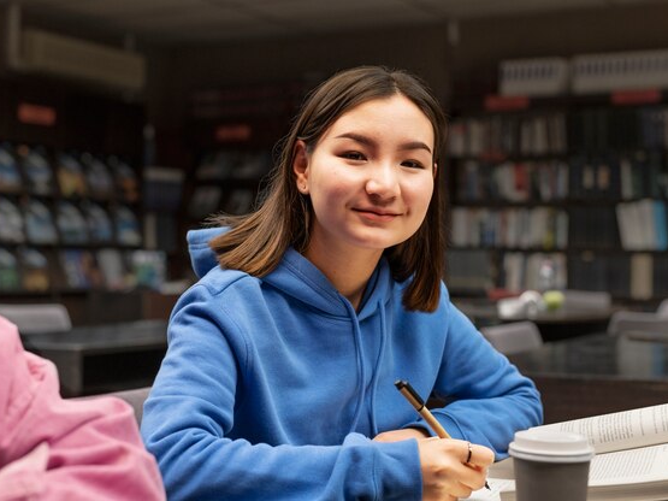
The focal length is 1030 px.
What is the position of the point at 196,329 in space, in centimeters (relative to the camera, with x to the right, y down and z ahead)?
(-16, 9, 120)

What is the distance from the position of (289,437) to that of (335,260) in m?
0.25

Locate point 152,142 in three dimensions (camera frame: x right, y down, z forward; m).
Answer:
(-1.62, -0.96, 9.21)

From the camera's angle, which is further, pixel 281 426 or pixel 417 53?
pixel 417 53

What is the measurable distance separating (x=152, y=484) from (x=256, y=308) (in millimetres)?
533

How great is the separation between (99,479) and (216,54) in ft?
29.4

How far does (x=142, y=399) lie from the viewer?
1419 mm

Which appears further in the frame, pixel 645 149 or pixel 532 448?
pixel 645 149

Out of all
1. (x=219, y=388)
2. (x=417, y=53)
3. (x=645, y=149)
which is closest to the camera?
(x=219, y=388)

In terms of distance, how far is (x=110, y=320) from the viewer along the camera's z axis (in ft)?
19.8

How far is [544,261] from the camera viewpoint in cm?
761

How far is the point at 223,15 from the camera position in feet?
26.9

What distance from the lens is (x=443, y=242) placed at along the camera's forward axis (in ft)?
5.16

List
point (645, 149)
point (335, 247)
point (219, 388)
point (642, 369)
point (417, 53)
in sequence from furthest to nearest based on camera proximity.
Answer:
point (417, 53) > point (645, 149) > point (642, 369) > point (335, 247) > point (219, 388)

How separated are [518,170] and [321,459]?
686 centimetres

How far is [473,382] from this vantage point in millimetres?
1580

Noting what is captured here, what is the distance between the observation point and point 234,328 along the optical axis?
1.22 metres

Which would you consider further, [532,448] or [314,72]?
[314,72]

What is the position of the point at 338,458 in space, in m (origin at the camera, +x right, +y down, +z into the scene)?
(0.00, 0.21, 1.06)

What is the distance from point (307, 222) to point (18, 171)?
22.1 ft

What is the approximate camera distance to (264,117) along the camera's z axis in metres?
8.91

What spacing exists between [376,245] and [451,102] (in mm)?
6934

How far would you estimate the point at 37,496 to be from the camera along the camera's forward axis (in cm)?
70
